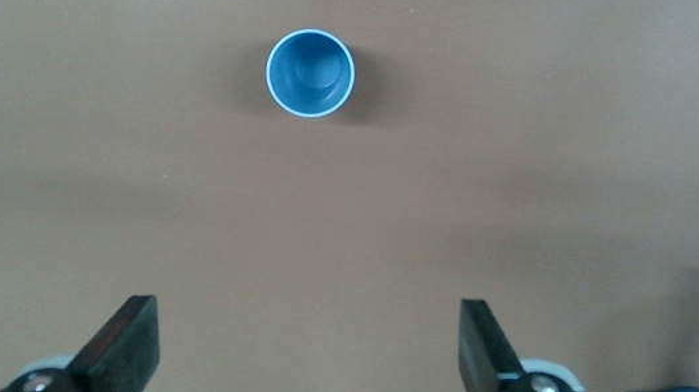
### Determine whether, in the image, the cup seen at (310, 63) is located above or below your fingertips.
Above

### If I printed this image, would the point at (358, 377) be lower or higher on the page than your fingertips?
Lower

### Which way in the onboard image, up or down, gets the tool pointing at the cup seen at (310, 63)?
Up

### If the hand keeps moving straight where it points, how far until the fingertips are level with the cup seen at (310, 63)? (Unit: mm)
Roughly 411 mm

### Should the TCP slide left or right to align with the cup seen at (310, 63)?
Left

